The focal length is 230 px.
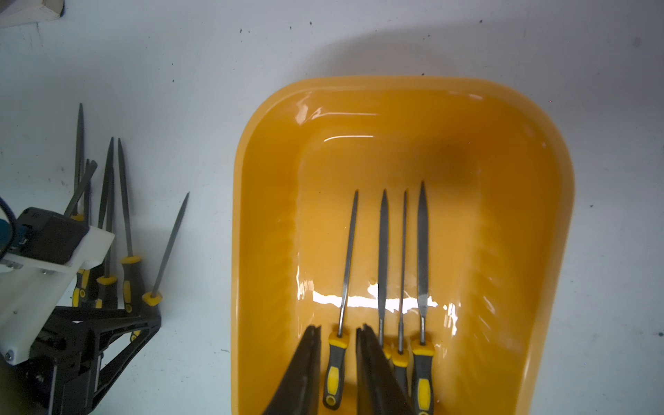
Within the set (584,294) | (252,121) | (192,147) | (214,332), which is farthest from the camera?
(214,332)

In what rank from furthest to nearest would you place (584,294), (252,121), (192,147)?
(192,147) → (584,294) → (252,121)

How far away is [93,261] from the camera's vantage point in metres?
0.198

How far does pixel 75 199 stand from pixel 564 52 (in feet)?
1.415

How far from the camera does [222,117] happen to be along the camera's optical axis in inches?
8.16

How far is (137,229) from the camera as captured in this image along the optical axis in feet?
0.809

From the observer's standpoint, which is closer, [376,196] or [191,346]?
[376,196]

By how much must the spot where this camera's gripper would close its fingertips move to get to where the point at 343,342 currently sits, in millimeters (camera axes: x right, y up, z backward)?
(8, -55, -99)

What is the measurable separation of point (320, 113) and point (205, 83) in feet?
0.400

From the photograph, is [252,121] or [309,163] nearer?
[252,121]

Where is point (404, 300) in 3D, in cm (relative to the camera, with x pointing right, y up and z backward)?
(5.7, -7.0, -18.6)

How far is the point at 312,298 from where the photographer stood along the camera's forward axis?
20.4 centimetres

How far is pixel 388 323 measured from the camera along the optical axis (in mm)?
191

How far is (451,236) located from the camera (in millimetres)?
172

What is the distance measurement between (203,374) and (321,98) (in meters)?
0.286

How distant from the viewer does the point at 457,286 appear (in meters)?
0.175

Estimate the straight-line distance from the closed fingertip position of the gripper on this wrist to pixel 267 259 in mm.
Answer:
92

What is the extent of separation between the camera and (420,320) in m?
0.184

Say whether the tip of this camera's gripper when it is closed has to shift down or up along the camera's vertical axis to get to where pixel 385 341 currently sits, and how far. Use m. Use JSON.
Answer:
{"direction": "down", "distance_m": 0.054}

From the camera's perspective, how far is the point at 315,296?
0.203 metres

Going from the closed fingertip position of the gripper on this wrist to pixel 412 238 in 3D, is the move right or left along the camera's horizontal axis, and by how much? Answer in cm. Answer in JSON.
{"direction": "right", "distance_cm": 6.0}

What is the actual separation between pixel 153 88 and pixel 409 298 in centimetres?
29.1

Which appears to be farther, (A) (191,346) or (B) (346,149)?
(A) (191,346)

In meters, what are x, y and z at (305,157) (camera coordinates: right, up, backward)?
(-0.022, 0.037, -0.189)

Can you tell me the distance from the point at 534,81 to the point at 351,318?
207 millimetres

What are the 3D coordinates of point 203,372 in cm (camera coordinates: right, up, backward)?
(-14.0, -16.7, -25.0)

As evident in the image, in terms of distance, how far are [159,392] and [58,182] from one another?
253mm
